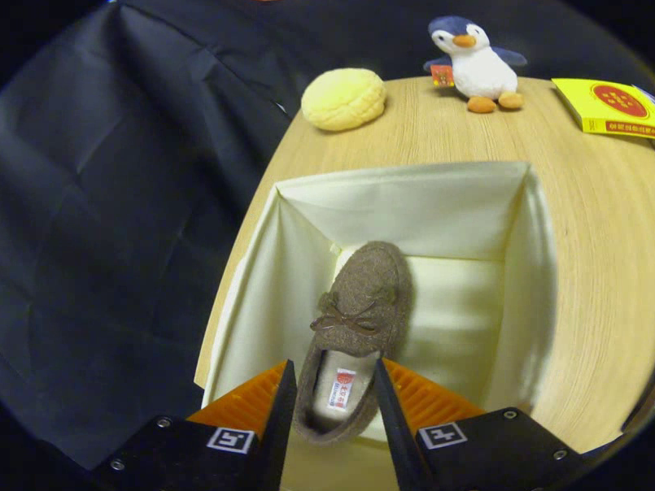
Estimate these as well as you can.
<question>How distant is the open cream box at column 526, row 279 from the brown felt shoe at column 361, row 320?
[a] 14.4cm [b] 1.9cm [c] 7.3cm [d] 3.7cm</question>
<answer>[a] 14.4cm</answer>
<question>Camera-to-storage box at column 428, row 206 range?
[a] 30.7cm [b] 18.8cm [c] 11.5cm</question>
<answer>[b] 18.8cm</answer>
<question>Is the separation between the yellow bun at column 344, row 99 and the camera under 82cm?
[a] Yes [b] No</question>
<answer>[a] Yes</answer>
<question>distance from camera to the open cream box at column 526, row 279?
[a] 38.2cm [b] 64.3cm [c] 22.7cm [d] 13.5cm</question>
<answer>[d] 13.5cm</answer>
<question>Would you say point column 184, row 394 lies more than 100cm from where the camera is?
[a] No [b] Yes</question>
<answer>[a] No</answer>
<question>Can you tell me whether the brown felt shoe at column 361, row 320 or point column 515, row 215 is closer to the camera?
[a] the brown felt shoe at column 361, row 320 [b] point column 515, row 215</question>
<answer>[b] point column 515, row 215</answer>
